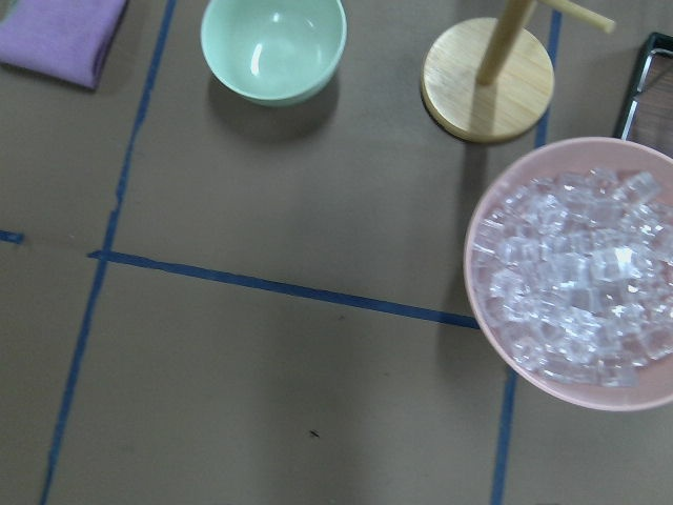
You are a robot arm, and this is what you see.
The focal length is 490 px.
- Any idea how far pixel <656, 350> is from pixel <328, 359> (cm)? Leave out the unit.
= 27.2
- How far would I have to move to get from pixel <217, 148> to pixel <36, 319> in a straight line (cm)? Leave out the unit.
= 24.4
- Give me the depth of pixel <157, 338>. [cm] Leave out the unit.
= 46.6
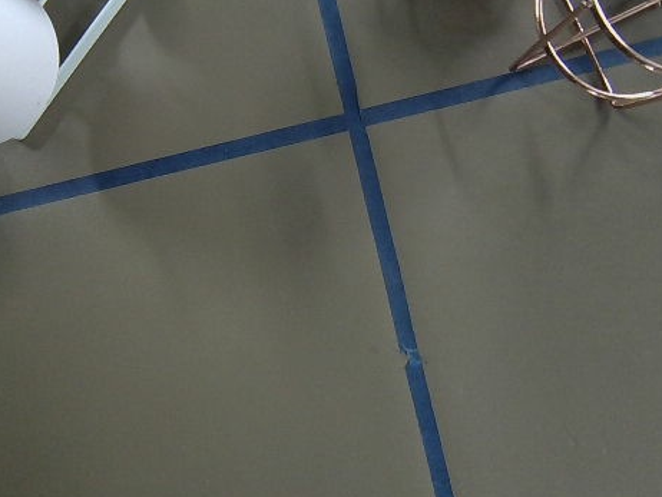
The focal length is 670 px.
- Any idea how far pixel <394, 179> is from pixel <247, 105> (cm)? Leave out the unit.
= 9.1
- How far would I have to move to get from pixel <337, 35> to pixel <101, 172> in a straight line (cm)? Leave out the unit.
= 15.2
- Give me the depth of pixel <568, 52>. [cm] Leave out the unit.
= 36.4
